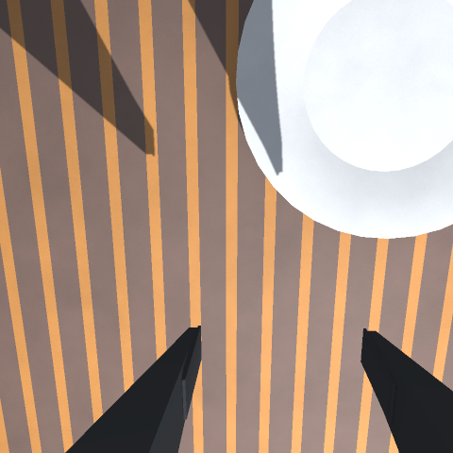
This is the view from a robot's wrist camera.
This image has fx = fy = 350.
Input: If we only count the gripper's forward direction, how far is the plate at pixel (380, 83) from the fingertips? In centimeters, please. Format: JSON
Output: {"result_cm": 9.8}
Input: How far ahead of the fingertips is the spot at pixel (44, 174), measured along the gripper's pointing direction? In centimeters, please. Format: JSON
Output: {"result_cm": 9.6}
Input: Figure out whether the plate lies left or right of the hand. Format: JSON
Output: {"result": "right"}
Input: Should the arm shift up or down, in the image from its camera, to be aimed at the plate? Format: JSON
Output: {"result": "up"}
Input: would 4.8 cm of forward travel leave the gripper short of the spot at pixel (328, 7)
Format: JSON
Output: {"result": true}
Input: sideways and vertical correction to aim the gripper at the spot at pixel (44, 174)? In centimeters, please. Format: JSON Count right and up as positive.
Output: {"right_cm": -14.4, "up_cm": 5.4}
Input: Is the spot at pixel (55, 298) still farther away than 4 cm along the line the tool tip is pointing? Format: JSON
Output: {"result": true}
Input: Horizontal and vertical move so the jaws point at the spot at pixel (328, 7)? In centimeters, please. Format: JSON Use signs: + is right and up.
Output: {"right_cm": 3.0, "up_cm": 14.8}
